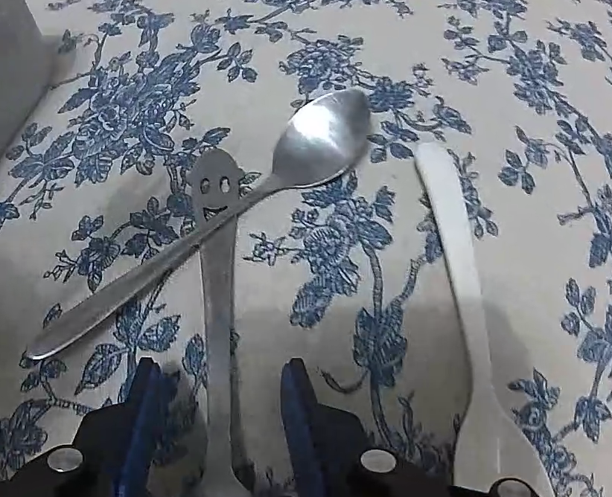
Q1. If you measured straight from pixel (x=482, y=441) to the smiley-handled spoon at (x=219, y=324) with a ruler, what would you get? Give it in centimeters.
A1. about 8.8 cm

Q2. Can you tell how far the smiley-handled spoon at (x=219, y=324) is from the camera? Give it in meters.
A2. about 0.136 m

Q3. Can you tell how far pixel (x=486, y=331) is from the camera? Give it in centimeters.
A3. about 13.9 cm

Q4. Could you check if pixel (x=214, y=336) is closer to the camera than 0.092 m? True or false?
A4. false

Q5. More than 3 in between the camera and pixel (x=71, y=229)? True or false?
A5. true

